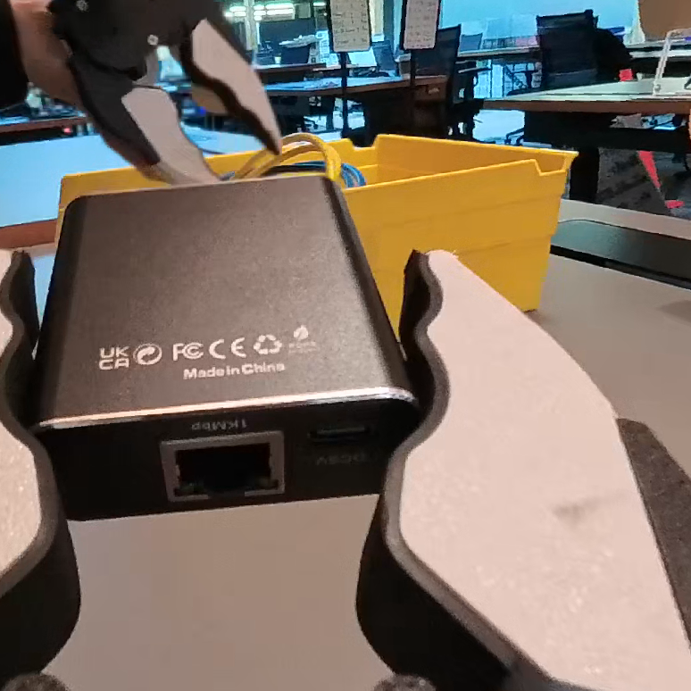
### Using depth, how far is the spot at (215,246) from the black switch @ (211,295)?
14 mm.

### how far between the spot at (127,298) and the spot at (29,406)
25 mm.

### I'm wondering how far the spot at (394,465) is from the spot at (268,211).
65 mm.

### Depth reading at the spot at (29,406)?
94 mm.

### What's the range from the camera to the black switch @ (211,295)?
114 mm.

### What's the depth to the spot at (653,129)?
2092 mm.

